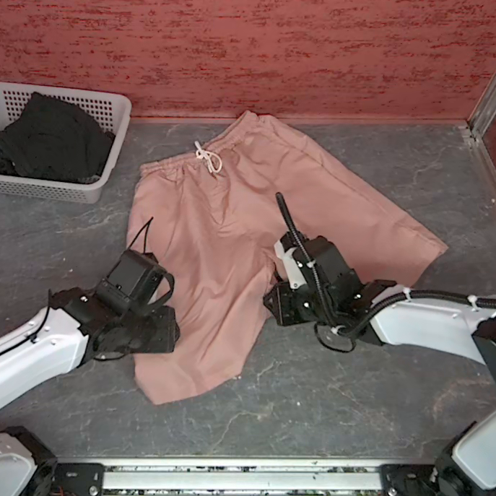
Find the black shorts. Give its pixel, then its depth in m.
(35, 143), 1.080 m
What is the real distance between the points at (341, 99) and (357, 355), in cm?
58.5
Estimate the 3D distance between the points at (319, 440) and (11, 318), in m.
0.555
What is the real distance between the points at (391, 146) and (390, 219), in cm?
21.7
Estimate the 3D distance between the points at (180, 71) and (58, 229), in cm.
42.7
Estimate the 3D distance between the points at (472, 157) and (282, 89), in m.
0.462
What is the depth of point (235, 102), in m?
1.234
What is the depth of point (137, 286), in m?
0.681
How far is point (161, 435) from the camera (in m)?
0.805
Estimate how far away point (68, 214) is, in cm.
106.1
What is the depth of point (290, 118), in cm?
126.2
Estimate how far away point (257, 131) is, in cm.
119.1
